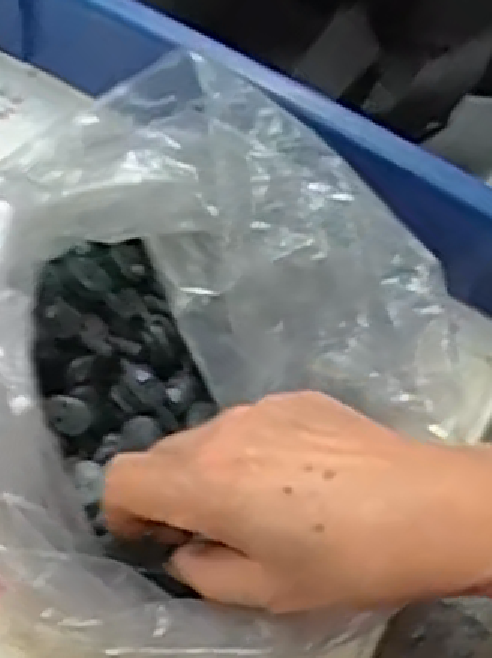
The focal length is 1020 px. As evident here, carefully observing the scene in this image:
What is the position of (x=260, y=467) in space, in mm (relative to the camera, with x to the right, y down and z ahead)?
(4, 45, 327)

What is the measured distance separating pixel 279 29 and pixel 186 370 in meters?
0.179

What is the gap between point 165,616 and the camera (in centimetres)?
34.8

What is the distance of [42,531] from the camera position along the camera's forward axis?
0.350 m

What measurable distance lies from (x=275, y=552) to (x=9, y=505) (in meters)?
0.094

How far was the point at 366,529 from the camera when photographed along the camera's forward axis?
1.040 feet

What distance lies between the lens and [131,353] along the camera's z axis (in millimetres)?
416

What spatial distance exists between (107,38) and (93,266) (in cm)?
12.1

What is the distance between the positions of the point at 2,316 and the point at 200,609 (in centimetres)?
12.4

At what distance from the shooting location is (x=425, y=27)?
52.9 cm

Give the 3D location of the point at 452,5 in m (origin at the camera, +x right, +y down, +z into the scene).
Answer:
(0.102, -0.160, 0.527)

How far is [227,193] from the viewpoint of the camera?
0.394 metres

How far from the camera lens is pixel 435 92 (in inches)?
18.95

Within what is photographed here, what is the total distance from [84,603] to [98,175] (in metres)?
0.156

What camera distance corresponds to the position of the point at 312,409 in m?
0.355

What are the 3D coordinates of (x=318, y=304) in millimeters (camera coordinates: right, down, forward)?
(28, -9, 406)

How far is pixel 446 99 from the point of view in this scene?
1.578ft

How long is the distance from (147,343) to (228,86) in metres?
0.106
